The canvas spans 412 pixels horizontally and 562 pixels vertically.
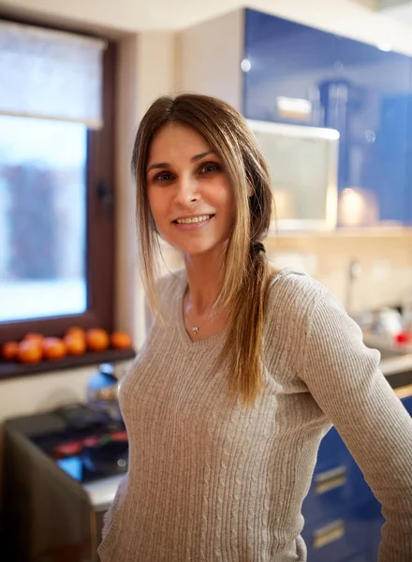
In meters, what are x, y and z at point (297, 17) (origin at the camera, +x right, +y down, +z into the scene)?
(0.40, -1.15, 2.53)

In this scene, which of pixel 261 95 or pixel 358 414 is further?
pixel 261 95

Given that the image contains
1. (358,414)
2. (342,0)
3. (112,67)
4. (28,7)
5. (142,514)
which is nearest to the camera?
(358,414)

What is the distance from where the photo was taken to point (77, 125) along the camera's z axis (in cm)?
217

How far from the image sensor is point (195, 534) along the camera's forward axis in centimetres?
98

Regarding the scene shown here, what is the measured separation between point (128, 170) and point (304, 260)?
0.95m

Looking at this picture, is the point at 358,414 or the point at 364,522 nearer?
the point at 358,414

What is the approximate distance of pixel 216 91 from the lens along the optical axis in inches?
80.5

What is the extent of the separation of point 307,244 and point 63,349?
130cm

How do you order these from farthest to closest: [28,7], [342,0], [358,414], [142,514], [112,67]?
[342,0]
[112,67]
[28,7]
[142,514]
[358,414]

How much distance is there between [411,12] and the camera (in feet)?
9.16

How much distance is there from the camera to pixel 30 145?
6.77 ft

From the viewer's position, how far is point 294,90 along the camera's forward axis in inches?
83.4

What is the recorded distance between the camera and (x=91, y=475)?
4.92 ft

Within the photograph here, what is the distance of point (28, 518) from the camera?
1.85 metres

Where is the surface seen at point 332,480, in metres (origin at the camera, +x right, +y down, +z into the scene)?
(0.45, 0.70, 2.05)

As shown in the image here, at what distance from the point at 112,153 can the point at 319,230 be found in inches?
34.1

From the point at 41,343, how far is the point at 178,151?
4.08 ft

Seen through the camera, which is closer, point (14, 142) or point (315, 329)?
point (315, 329)

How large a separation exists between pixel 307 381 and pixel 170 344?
31 cm

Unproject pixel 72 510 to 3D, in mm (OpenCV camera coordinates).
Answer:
(-351, 604, 1527)

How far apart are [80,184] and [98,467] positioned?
111 cm

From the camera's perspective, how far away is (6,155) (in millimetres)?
2008
